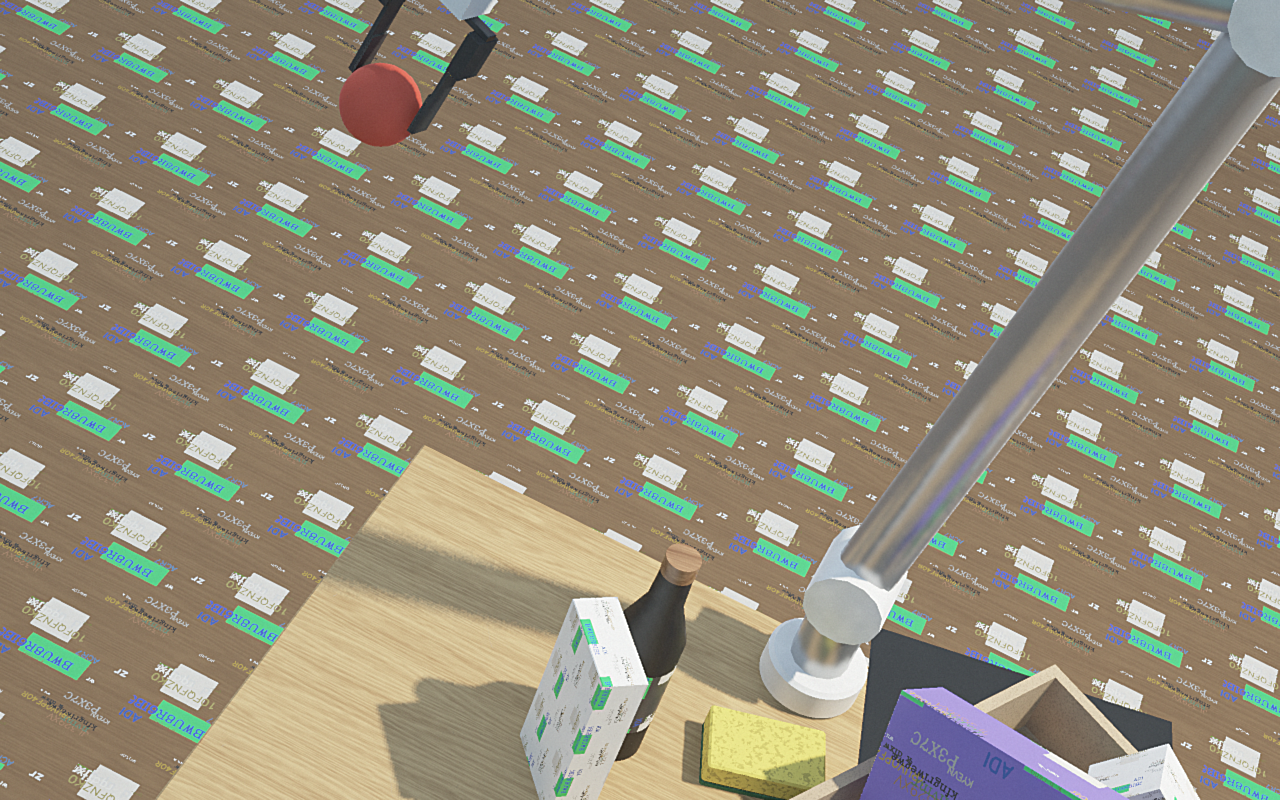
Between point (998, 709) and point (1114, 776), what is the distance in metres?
0.135

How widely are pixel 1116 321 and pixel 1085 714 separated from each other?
7.446ft

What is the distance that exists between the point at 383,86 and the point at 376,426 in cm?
162.9

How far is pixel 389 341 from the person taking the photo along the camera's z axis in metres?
3.520

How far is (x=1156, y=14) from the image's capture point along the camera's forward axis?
1.489 m

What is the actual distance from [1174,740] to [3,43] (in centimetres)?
230.0

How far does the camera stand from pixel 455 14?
1724 millimetres

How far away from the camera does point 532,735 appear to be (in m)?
1.824

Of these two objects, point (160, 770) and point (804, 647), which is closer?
point (804, 647)

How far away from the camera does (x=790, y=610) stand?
10.939ft

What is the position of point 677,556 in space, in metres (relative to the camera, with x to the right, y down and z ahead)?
(0.030, 0.125, 1.730)

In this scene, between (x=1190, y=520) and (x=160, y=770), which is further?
(x=1190, y=520)

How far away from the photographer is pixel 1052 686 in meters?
1.982

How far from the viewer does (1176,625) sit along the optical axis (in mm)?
3555

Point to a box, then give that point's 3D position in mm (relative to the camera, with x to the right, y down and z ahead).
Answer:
(583, 702), at (-45, 239, 1716)

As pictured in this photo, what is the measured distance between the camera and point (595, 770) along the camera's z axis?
1.761 meters

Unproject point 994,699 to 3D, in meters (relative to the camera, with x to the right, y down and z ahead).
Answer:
(0.316, 0.267, 1.934)

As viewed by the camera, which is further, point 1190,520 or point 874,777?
point 1190,520
